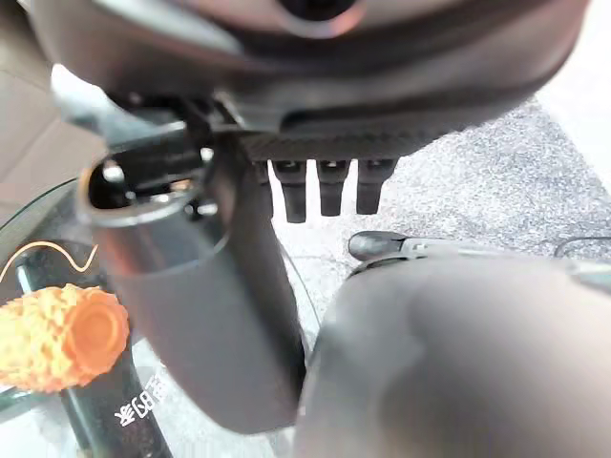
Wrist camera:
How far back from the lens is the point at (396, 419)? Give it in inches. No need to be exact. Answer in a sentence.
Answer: Measured from the camera, the point at (396, 419) is 2 in away.
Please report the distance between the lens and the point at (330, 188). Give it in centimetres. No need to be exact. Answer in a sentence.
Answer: The distance from the camera to the point at (330, 188) is 14 cm.
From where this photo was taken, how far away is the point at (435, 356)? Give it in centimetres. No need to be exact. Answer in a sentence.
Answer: The point at (435, 356) appears at a camera distance of 6 cm.
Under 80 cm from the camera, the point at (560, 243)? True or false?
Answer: True
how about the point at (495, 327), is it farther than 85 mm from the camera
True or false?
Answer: False
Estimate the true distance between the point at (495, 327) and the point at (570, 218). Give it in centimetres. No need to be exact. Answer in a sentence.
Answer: From the point at (495, 327) to the point at (570, 218) it is 65 cm.
